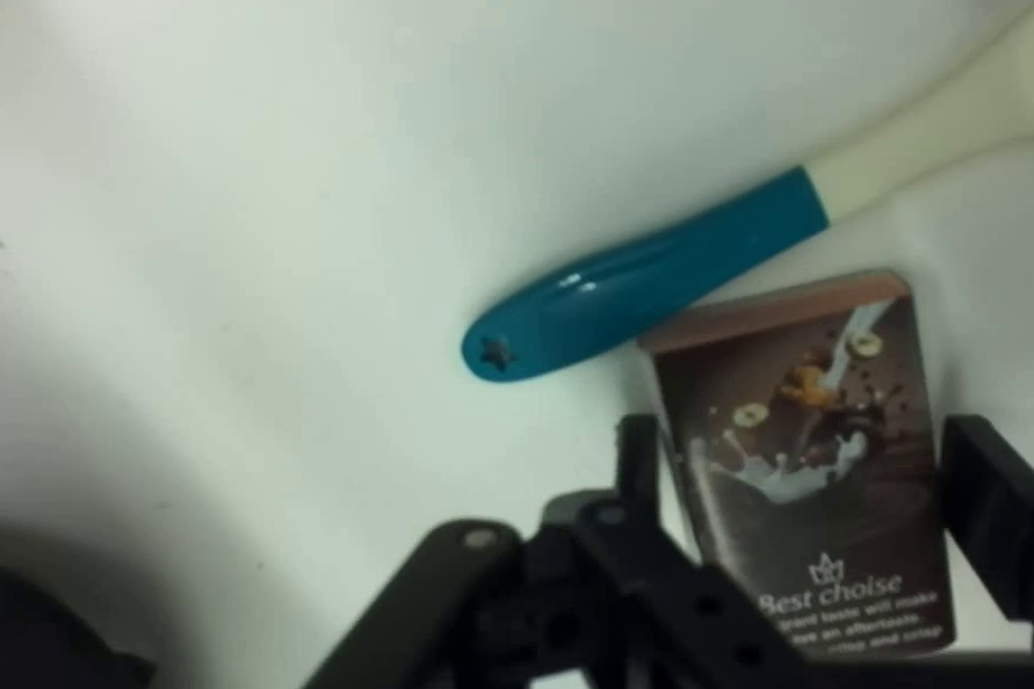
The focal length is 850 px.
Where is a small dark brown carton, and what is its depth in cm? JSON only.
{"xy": [788, 367], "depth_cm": 14.9}
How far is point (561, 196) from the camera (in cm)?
15.7
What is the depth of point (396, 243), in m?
0.16
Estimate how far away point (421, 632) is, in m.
0.10
